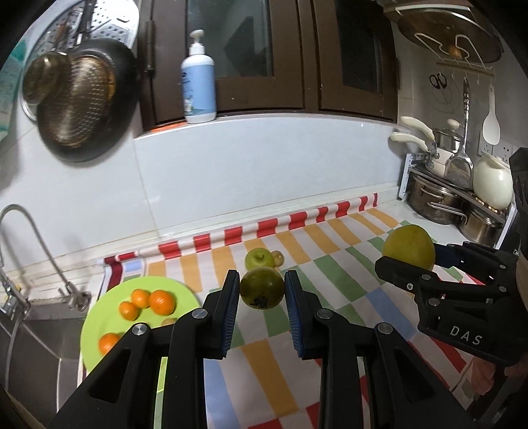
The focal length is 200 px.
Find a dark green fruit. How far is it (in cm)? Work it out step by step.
Pixel: (263, 283)
Edge pixels: (262, 266), (262, 309)
Size in the image = 309 − 266 = 43 px
Physical size ≈ 2.6 cm
Distance from the camera = focal length × physical size ÷ size in the image = 200 × 2.6 ÷ 43 = 12.1 cm
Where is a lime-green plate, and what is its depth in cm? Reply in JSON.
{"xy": [103, 319], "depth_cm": 23.2}
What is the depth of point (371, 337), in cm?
6.2
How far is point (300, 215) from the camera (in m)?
0.447
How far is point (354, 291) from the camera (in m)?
0.296
